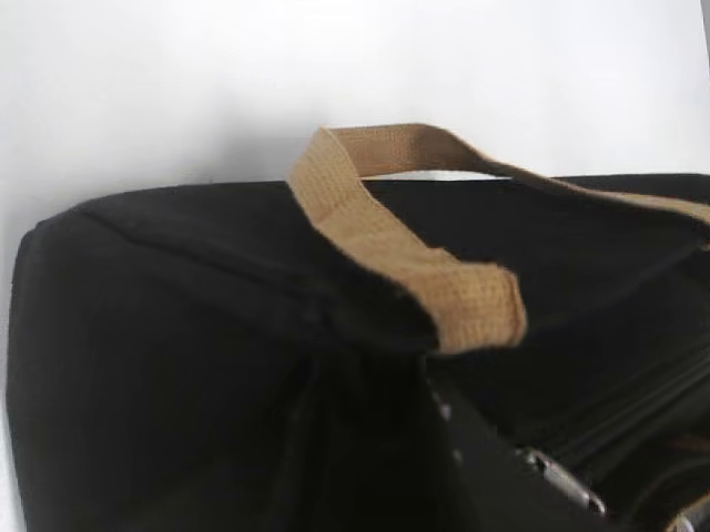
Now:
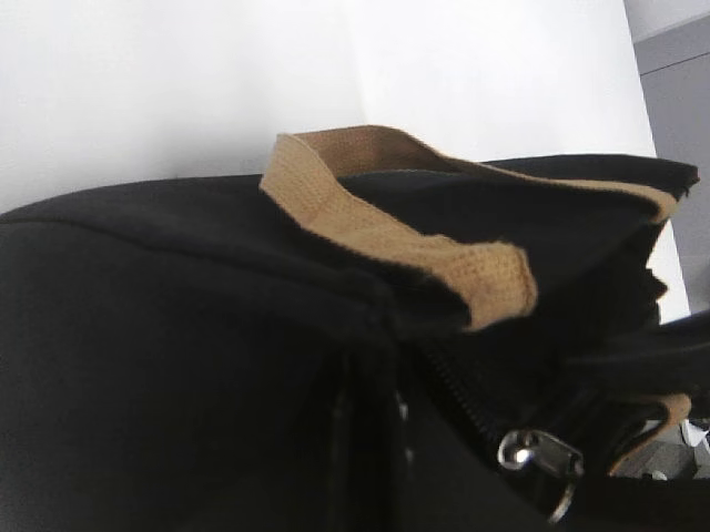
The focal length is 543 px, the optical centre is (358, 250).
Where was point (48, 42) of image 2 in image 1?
[145, 42]
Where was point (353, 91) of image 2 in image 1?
[436, 113]
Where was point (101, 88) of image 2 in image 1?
[192, 93]
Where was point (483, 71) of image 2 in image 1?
[566, 101]
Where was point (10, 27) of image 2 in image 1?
[110, 23]
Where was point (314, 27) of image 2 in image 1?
[404, 45]
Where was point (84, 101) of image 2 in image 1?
[175, 105]
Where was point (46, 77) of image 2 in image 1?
[140, 77]
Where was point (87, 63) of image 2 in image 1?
[181, 67]
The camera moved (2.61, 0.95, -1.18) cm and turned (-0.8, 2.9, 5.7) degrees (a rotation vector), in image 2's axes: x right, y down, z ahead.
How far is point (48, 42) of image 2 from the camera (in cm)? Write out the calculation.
Same point in image 1: (145, 42)
Lens distortion: small
Corrected for the turn = (145, 42) rotated by (0.8, -2.9, -5.7) degrees = (91, 53)
Disparity in x = 91 - 48 = 43 px
Pixels from centre = 91 - 358 = -267 px
Depth = (focal length · move right - pixels from centre · move ahead) / disparity = (543 · 2.61 - (-267) · (-1.18)) / 43 = (1417.23 - 315.06) / 43 = 1102.17 / 43 = 25.6 cm
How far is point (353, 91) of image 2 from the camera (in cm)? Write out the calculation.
Same point in image 1: (436, 113)
Lens distortion: small
Corrected for the turn = (436, 113) rotated by (0.8, -2.9, -5.7) degrees = (394, 100)
Disparity in x = 394 - 353 = 41 px
Pixels from centre = 394 - 358 = 36 px
Depth = (focal length · move right - pixels from centre · move ahead) / disparity = (543 · 2.61 - 36 · (-1.18)) / 41 = (1417.23 - (-42.48)) / 41 = 1459.71 / 41 = 35.6 cm
